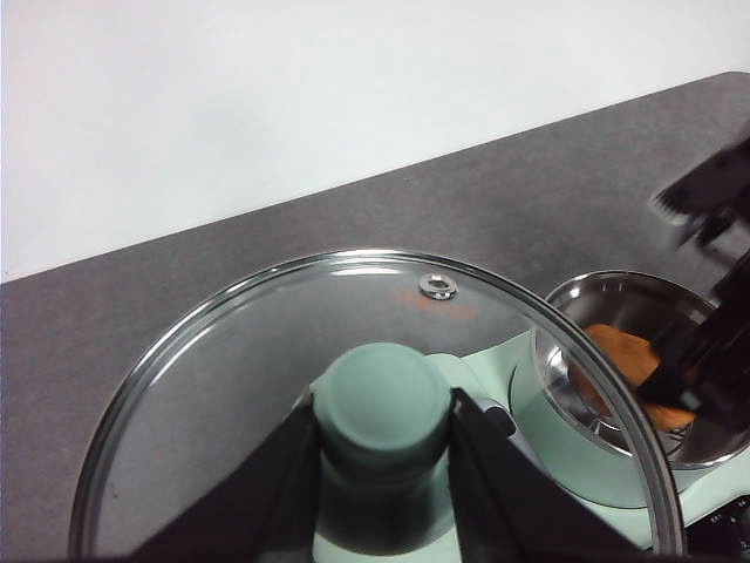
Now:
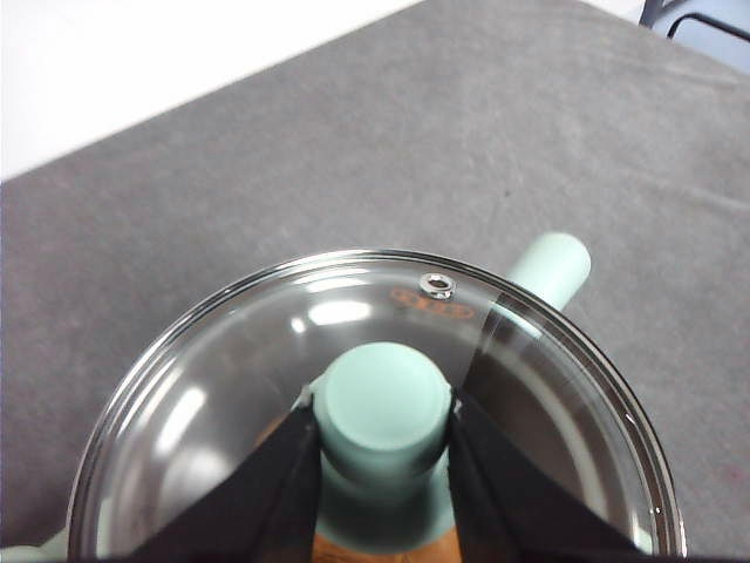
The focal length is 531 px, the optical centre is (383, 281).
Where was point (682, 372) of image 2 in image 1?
out of view
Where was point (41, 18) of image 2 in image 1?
[438, 85]
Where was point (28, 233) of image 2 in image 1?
[397, 210]
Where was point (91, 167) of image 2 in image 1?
[431, 176]
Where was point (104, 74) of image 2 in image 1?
[453, 120]
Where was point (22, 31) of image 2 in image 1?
[426, 91]
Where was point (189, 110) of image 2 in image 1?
[491, 149]
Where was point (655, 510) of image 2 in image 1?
moved
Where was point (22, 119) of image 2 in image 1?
[404, 141]
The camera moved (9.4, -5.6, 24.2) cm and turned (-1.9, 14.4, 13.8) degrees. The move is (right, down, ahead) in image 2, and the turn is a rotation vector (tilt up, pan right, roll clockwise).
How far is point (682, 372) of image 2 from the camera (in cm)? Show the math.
Same point in image 1: out of view, so can't triangulate
Depth by eye ≈ 36.3 cm
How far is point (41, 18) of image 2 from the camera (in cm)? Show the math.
Same point in image 1: (438, 85)
Lens distortion: small
Without the rotation = (438, 85) rotated by (1.9, -14.4, -13.8) degrees = (253, 70)
Shift in x = 253 - 41 = 212 px
Pixels from centre = 253 - 383 = -130 px
Depth = (focal length * move right - pixels from centre * move ahead) / shift = (531 * 9.4 - (-130) * 24.2) / 212 = (4991.4 - (-3146)) / 212 = 8137.4 / 212 = 38.4 cm
